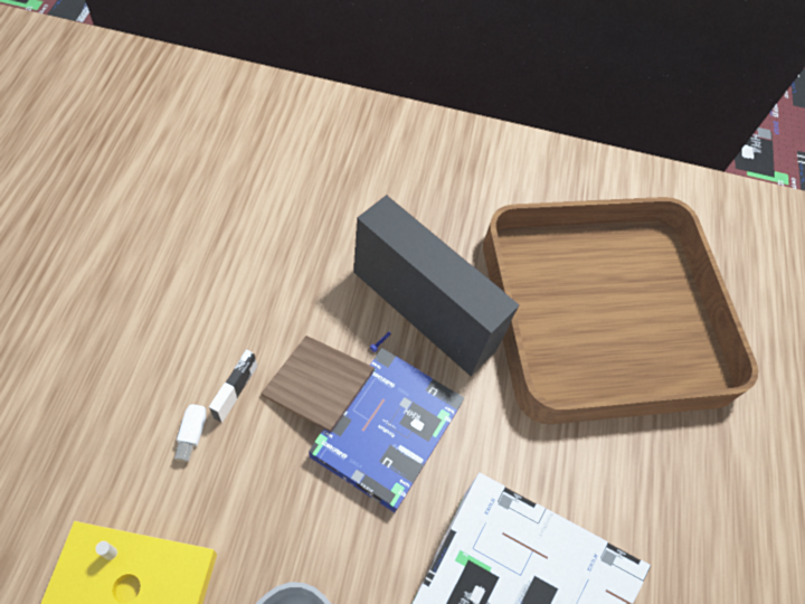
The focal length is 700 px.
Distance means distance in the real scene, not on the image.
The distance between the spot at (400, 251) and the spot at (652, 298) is 11.2 inches.
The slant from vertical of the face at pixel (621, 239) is 90 deg.
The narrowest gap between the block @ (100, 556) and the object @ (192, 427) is 2.6 inches.
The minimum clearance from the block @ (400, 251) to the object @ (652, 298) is 0.3 inches.
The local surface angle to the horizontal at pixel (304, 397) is 15 deg.
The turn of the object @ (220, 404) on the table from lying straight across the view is 65 deg.
